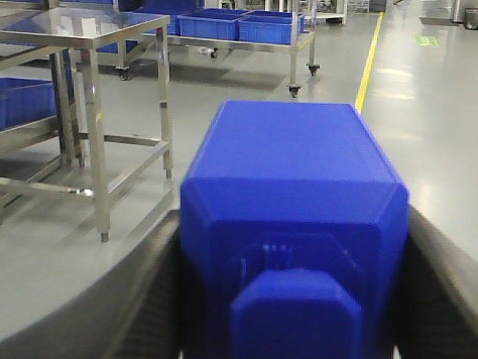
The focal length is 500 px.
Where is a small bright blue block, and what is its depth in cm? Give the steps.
Pixel: (293, 186)
Edge pixels: (179, 237), (405, 243)
Span in pixels = sqrt((405 - 179)**2 + (243 - 237)**2) = 226 px
True span ~ 4.4 cm
Depth = focal length * true span / span in pixels = 500 * 4.4 / 226 = 9.7 cm
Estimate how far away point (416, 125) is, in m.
3.253
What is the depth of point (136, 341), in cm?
7.4
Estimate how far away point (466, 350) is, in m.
0.072
